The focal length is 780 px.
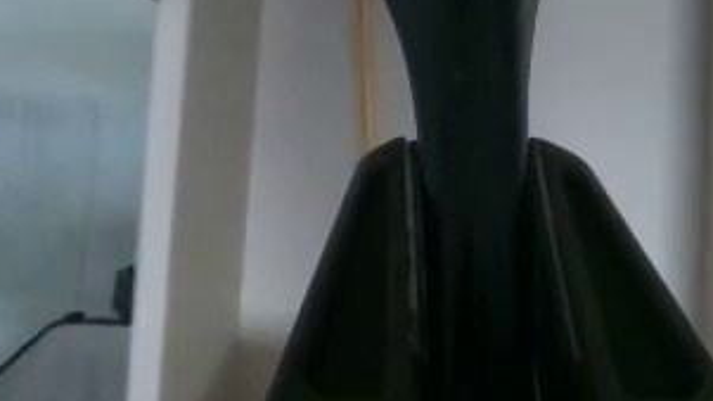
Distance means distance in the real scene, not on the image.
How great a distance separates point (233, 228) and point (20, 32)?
0.197 meters

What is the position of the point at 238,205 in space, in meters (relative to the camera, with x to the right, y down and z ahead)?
(-0.082, 0.003, 0.553)

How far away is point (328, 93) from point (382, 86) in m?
0.041

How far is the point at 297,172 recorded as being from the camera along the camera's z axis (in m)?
0.574

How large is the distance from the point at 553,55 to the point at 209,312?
0.300m

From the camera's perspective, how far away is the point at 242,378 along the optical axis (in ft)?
1.874

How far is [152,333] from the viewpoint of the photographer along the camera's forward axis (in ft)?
1.421

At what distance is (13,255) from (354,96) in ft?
2.184

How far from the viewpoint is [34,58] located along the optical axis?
2.026 ft

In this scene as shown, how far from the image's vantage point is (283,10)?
57.9 cm

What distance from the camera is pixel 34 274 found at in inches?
40.97

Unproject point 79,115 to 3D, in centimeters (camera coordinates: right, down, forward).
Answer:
(-36.0, -11.3, 103.8)

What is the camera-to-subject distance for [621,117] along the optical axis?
54.0cm

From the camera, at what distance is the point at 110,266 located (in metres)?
1.026

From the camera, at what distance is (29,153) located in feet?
3.442

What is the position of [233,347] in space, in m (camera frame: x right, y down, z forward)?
(-0.086, 0.104, 0.560)
